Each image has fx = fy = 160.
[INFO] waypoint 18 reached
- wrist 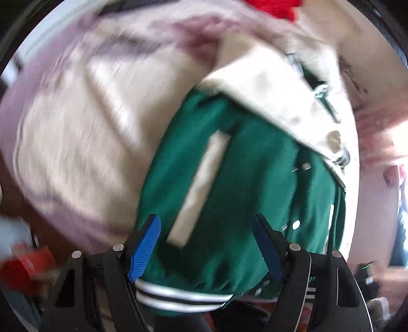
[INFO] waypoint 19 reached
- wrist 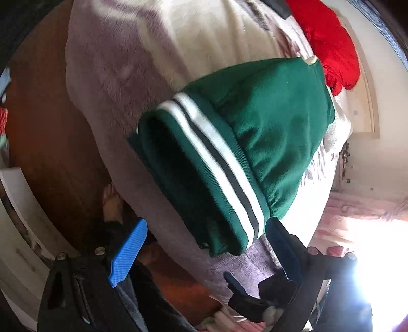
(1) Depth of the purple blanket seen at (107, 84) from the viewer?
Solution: 13.4 centimetres
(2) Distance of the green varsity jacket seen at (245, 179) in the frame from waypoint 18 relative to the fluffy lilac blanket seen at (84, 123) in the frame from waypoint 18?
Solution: 26.7 centimetres
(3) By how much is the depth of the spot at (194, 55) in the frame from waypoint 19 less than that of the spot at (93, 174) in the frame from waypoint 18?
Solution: 3.3 centimetres
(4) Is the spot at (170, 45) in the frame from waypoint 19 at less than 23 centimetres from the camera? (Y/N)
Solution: Y
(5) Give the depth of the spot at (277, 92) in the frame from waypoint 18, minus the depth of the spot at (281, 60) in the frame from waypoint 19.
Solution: 8.8 centimetres
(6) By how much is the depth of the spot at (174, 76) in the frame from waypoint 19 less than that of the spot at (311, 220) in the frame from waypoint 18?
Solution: 11.1 centimetres
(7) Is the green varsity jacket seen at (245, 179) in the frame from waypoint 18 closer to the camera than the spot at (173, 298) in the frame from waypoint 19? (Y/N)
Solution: Y
